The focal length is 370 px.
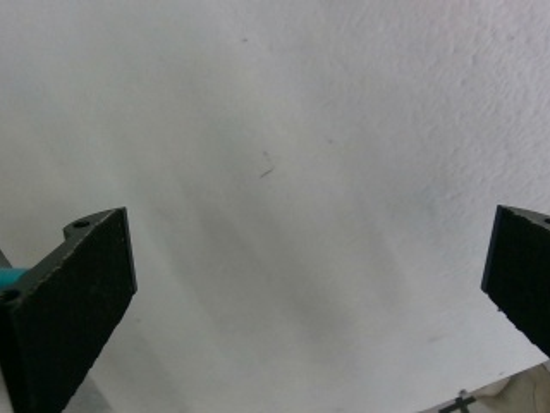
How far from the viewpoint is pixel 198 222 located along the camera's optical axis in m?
0.13

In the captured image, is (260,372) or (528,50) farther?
(260,372)

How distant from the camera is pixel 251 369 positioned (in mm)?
138

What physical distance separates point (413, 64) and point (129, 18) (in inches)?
3.57

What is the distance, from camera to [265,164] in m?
0.12

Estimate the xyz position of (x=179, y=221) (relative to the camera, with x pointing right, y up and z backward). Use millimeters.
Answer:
(-33, -5, -128)

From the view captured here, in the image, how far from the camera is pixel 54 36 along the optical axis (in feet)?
0.39

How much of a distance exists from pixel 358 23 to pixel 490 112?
5.1 centimetres

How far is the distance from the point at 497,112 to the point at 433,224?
41mm

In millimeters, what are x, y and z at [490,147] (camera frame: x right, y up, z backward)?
(70, 19, -122)

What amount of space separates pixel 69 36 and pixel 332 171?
0.313 ft

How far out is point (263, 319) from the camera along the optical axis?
0.13 m

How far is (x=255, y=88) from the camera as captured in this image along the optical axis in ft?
0.39

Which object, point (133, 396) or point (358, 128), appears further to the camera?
point (133, 396)

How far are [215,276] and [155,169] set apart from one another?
4.2cm

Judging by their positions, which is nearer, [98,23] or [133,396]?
[98,23]

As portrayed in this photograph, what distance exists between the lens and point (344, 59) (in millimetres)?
118

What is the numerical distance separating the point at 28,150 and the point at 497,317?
0.17 metres

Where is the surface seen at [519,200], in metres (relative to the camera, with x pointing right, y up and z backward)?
(0.081, 0.002, -0.125)

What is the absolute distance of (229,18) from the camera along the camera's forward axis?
4.58 inches

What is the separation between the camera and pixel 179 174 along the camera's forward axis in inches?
4.94
